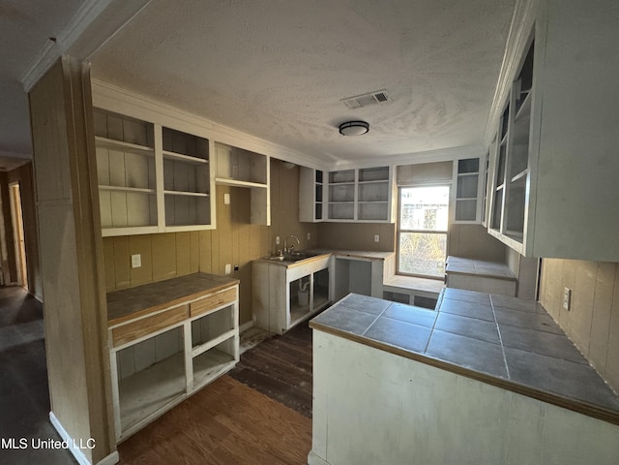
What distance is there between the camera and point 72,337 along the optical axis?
1504 millimetres

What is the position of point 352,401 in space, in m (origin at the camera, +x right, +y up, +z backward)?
(0.23, -0.89, -1.35)

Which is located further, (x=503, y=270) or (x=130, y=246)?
(x=503, y=270)

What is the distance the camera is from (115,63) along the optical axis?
1439mm

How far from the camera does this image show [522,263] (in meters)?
2.47

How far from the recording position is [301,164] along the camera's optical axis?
12.2ft

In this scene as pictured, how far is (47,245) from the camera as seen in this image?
161 cm

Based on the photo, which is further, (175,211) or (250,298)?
(250,298)

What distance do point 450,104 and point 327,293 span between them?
3.32 m

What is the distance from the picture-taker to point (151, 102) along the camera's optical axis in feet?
6.27

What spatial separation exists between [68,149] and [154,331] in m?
1.25

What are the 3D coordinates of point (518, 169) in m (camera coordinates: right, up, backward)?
(1.10, 0.33, -1.35)

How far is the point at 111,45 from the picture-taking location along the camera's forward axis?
1.27 metres

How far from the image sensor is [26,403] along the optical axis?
80.8 inches

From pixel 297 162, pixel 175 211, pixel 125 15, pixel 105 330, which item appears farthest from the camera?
pixel 297 162

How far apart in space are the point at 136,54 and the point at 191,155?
124cm

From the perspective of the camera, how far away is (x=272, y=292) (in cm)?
325

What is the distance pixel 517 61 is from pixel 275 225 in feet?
9.95

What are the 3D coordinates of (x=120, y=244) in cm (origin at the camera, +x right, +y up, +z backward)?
(-156, -10, -211)

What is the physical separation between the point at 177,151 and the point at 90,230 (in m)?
1.30

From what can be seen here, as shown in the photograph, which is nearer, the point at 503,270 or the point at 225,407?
the point at 225,407

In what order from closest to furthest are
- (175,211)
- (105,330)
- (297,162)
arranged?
(105,330), (175,211), (297,162)

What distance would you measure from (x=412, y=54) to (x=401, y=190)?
296 cm
